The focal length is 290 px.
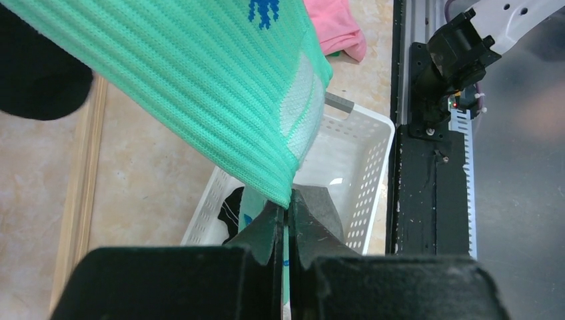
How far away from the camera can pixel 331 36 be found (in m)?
0.495

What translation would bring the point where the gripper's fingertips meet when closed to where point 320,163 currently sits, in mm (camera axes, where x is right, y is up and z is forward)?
(52, 14, 309)

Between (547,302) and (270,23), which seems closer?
(270,23)

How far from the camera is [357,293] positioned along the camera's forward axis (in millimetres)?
30

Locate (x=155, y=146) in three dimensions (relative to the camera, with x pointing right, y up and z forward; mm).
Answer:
(-202, 21, 440)

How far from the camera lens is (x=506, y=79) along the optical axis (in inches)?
21.65

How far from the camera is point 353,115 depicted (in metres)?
0.413

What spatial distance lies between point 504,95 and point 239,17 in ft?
2.047

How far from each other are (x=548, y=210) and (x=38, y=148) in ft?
2.645

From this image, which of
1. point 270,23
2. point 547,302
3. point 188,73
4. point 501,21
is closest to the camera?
point 188,73

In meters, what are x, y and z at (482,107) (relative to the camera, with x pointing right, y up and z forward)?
(0.356, 0.096, 0.519)

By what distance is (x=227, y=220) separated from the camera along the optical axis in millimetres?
406

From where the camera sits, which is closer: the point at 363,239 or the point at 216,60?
the point at 216,60

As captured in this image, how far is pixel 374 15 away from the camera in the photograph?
1.875ft

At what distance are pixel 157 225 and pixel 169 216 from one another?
20 mm

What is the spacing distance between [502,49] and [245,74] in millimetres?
413

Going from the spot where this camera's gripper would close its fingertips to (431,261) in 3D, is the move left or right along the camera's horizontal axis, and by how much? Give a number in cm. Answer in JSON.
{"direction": "right", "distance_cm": 1.6}

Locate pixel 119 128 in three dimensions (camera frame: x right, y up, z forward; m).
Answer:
(-0.259, 0.049, 0.443)

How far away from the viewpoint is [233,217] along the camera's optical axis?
402 mm

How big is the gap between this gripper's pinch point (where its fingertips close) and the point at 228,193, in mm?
290

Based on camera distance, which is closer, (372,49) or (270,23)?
(270,23)

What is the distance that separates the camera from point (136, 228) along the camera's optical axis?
0.400 m

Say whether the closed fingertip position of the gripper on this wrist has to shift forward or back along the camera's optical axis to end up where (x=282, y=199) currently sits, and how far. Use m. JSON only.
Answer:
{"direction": "back", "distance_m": 0.034}

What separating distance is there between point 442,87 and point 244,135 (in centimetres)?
46.2

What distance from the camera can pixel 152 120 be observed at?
1.485ft

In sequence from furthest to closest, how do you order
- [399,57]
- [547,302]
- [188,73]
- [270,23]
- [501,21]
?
[399,57]
[547,302]
[501,21]
[270,23]
[188,73]
